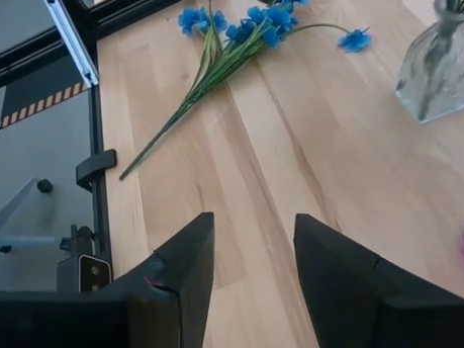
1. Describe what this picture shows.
A black gripper is over a light wooden tabletop on which a spray of blue flowers lies, with a clear glass container at the right.
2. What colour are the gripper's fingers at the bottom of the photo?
The gripper's fingers are black.
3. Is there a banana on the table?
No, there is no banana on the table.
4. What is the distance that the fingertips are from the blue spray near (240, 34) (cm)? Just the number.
36.0
